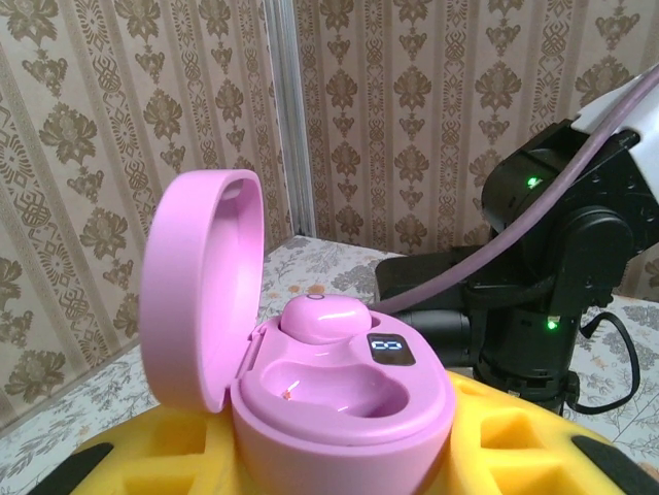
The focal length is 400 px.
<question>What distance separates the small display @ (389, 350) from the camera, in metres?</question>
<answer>The small display @ (389, 350) sits about 0.080 metres away.</answer>
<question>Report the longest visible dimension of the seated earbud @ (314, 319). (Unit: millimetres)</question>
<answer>Roughly 20 millimetres at its longest.</answer>
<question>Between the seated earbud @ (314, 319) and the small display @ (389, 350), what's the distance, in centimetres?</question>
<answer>~1.7 centimetres</answer>
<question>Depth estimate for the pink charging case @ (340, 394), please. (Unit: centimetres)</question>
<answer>Maybe 7.2 centimetres.</answer>
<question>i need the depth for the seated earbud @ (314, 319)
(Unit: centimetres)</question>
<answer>Depth: 8.6 centimetres.</answer>
